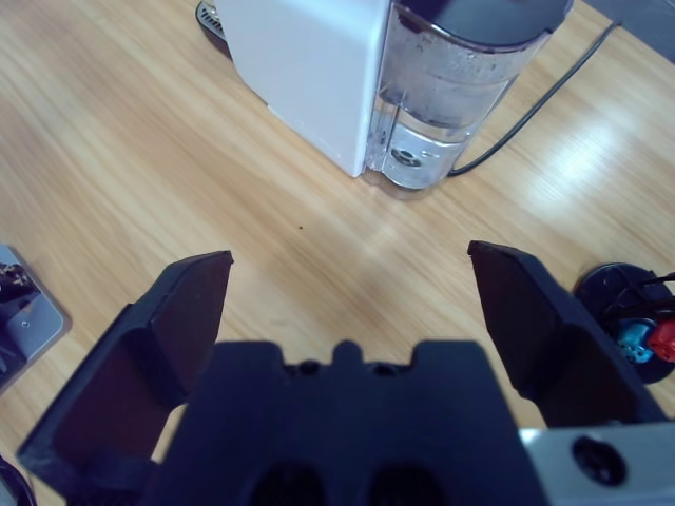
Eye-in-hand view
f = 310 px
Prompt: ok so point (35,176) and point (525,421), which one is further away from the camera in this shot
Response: point (35,176)

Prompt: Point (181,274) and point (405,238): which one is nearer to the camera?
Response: point (181,274)

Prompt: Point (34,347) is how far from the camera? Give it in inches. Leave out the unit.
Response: 9.9

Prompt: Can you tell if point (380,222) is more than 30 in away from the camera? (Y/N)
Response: N

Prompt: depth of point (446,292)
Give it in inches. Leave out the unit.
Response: 11.4

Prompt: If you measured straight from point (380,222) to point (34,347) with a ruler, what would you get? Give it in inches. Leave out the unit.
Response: 12.4

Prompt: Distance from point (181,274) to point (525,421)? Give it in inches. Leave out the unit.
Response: 11.1

